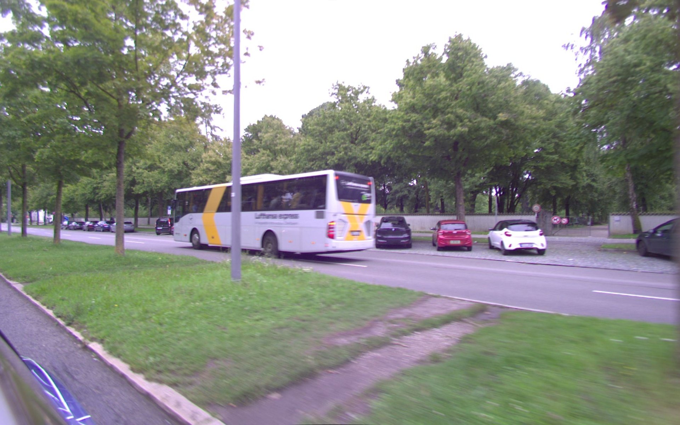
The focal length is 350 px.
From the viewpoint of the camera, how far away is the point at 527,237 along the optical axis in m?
15.0

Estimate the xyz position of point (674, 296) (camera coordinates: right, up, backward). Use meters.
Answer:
(6.45, -1.58, -6.72)

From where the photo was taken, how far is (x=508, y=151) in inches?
825

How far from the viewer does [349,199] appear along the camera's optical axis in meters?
11.3

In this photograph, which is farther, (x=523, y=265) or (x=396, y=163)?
(x=396, y=163)

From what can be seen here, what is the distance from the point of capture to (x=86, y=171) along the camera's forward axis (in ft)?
59.7

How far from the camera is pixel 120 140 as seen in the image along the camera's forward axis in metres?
10.3

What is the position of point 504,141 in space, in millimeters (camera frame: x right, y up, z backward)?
(9798, 3891, -20376)

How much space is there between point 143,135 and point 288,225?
6.01 m

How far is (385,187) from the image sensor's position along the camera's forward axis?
1171 cm

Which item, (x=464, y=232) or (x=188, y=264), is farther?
(x=464, y=232)

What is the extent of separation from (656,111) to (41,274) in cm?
2402

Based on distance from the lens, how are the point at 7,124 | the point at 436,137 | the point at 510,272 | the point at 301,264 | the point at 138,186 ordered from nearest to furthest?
1. the point at 510,272
2. the point at 301,264
3. the point at 7,124
4. the point at 436,137
5. the point at 138,186

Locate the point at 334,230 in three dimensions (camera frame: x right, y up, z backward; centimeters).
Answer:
(-1, -60, -1137)

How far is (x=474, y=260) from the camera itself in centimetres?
1399

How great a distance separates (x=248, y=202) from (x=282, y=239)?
2559 mm

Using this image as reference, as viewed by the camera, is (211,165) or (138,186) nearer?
(211,165)

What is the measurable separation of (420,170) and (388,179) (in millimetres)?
13429

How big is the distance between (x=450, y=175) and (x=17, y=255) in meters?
21.3

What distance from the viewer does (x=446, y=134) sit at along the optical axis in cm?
1750

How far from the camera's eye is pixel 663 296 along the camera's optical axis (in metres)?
6.69

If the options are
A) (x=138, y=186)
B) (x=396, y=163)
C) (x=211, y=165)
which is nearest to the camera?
(x=396, y=163)

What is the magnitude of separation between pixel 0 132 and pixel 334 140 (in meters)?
16.9
